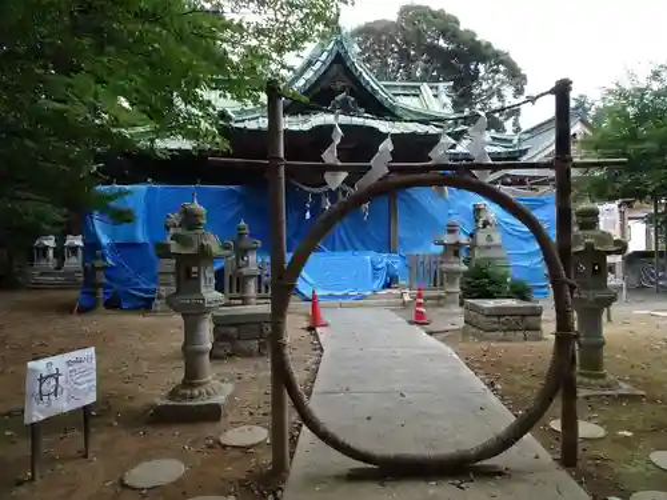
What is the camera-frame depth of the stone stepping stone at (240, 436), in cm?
421.1
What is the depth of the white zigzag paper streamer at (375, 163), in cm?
337.7
